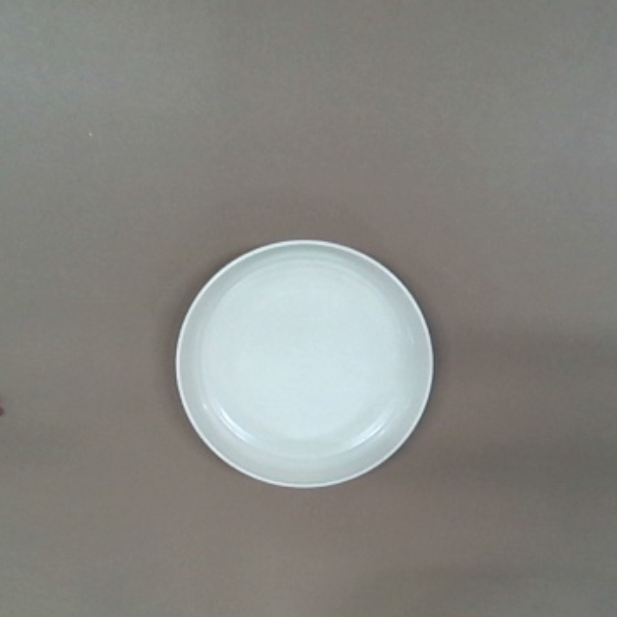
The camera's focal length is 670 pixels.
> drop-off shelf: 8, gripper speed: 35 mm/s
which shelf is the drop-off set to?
the drop-off is set to shelf 8.
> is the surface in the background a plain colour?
yes, it's a plain brownish-grey.
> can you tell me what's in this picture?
a round, pale plate sits by itself on a plain brownish-grey surface.
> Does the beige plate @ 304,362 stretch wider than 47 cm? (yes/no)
No
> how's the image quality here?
a bit soft and grainy, with dim lighting
